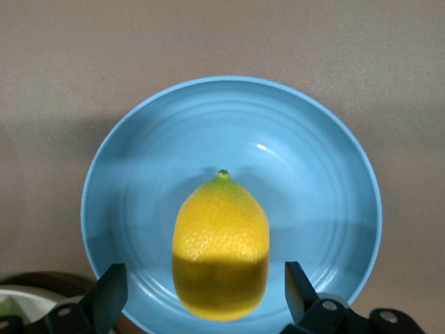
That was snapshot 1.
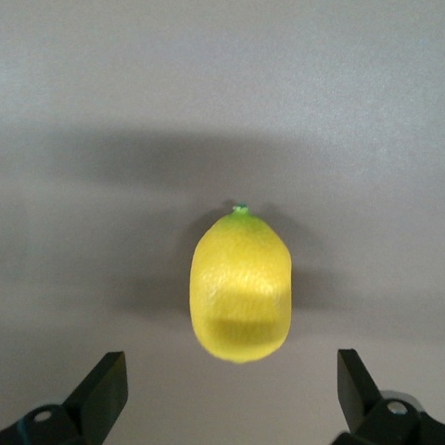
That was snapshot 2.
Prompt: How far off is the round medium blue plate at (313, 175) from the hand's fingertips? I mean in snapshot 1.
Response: 9.4 cm

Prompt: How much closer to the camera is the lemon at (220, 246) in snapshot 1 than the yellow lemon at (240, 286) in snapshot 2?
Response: 3.4 cm

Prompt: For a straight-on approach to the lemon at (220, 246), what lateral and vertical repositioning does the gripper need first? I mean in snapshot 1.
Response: right by 0.9 cm, up by 2.0 cm

